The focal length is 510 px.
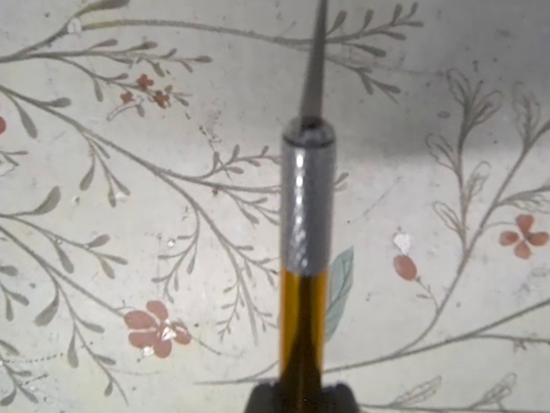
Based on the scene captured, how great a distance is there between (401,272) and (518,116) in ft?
0.167

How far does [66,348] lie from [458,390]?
0.394ft

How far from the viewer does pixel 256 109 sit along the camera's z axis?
132 mm

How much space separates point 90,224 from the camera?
0.496 ft

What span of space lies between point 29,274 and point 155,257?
0.129 feet

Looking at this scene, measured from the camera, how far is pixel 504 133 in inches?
4.99

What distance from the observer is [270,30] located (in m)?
0.124

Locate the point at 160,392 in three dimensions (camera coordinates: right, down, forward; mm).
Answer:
(-35, 52, 171)

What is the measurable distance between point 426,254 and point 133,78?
3.59 inches

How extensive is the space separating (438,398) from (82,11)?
0.144 m

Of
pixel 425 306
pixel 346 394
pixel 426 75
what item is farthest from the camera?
pixel 425 306

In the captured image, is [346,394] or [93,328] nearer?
[346,394]

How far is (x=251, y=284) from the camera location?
0.153 meters

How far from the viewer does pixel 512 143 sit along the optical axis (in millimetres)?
127

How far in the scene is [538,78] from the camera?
0.395 feet

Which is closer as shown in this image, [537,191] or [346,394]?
[346,394]

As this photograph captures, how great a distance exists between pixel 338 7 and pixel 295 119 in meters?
0.029

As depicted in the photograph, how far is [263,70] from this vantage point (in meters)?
0.128

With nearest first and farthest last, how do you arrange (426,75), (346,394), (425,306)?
1. (346,394)
2. (426,75)
3. (425,306)

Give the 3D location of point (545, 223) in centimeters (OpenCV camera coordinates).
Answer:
(7.4, 0.4, 13.5)

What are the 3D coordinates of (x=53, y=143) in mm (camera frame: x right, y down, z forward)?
(-60, -17, 143)

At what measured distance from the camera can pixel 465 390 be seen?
0.519 feet

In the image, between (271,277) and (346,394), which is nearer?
(346,394)
